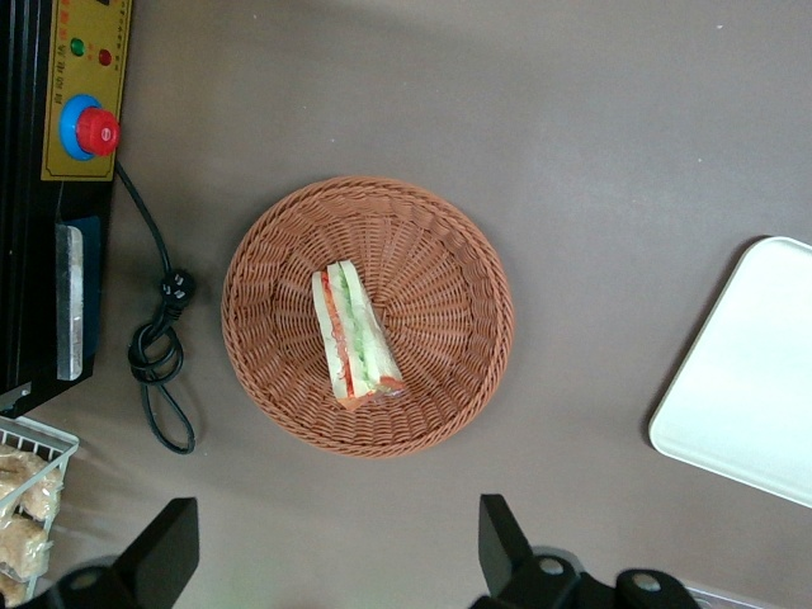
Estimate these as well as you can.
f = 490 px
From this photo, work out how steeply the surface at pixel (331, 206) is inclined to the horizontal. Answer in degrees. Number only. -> 58
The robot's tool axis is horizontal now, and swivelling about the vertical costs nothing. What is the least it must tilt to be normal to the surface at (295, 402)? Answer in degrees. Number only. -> 32
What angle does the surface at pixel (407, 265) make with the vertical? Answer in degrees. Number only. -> 84
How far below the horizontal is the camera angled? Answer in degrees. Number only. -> 76
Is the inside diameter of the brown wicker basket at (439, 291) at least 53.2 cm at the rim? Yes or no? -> no
